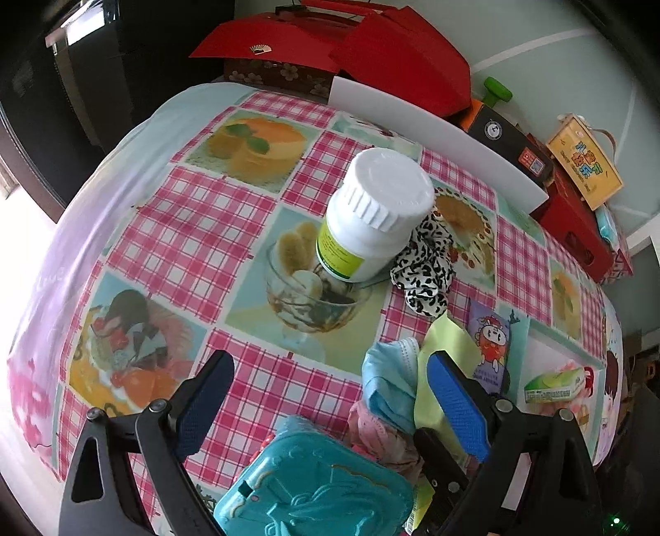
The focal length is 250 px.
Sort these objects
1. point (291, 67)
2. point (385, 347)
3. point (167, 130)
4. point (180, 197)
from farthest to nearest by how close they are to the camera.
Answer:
point (291, 67) → point (167, 130) → point (180, 197) → point (385, 347)

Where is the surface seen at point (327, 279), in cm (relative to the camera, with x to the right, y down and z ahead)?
(-0.1, -0.3, 20.0)

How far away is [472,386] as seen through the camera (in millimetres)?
79

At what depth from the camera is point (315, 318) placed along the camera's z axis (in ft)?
0.614

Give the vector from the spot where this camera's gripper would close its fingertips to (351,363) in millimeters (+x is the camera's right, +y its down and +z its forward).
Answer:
(17, 23, 49)

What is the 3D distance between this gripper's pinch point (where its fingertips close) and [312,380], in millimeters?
53

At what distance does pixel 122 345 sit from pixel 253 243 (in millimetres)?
137

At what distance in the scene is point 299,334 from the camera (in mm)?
180

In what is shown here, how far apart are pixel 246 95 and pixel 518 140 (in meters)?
0.397

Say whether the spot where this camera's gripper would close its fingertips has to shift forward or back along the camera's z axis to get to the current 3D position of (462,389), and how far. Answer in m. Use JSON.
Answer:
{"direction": "back", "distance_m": 0.051}

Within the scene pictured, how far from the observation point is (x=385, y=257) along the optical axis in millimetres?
151

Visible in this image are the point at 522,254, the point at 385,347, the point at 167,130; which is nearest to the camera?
the point at 385,347

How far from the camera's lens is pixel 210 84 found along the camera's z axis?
26.4 centimetres

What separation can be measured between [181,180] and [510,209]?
0.404 meters

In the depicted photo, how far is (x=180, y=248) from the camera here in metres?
0.178

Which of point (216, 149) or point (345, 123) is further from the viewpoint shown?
point (345, 123)

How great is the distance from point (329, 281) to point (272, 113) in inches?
8.75

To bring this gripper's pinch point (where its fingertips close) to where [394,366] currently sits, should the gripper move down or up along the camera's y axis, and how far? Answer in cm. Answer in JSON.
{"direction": "down", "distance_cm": 1.9}

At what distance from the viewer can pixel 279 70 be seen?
0.366 m

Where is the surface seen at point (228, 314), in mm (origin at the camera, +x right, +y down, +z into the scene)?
(-73, 23, 174)

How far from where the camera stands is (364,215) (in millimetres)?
122

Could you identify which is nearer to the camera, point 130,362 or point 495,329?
point 130,362

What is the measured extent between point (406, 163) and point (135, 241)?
0.216 metres

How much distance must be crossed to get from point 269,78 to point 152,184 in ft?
1.278

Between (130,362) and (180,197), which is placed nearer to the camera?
(130,362)

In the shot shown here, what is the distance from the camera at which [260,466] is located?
81 mm

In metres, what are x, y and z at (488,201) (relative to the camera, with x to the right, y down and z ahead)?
(0.209, -0.108, 0.271)
